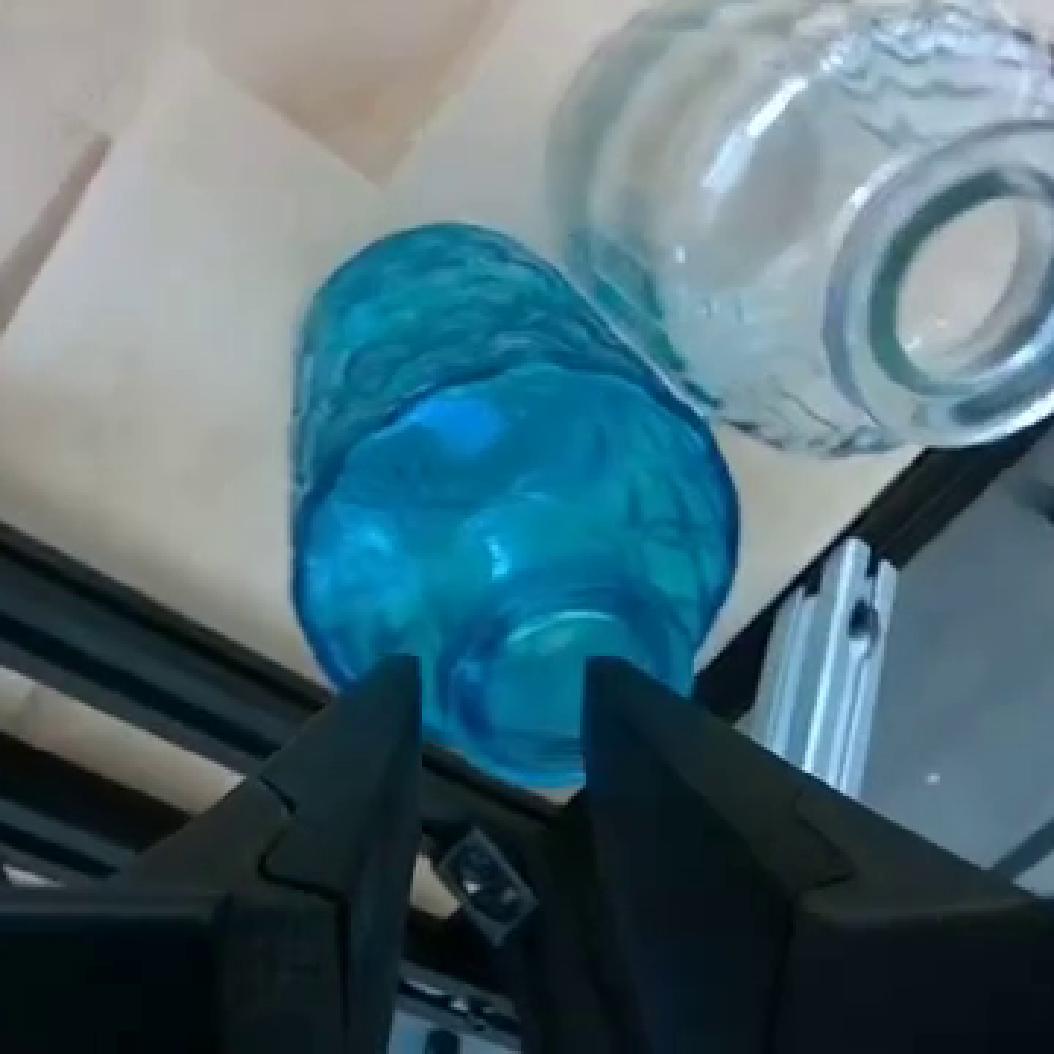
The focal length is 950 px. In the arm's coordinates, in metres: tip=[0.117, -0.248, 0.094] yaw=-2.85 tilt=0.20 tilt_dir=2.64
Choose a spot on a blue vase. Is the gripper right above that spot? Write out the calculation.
Blue vase: at (516, 525)
Where the gripper would land: (510, 687)
Offset right in the picture ≈ 0.002 m
Offset up in the picture ≈ 0.015 m
Picture right, in the arm's axes = (cos(yaw), sin(yaw)) = (cos(-2.85), sin(-2.85)) = (-0.958, -0.287)
Picture up, in the arm's axes = (-sin(yaw), cos(yaw)) = (0.287, -0.958)
Move = offset right · picture right + offset up · picture up = 0.002 · (-0.958, -0.287) + 0.015 · (0.287, -0.958) = (0.002, -0.015) m
Goal = tip + move = (0.117, -0.248) + (0.002, -0.015) = (0.119, -0.263) m
Distance to move = √(0.002² + (-0.015)²) = 0.015 m
Lined up (within 0.02 m)? 0.015 < 0.02, so yes
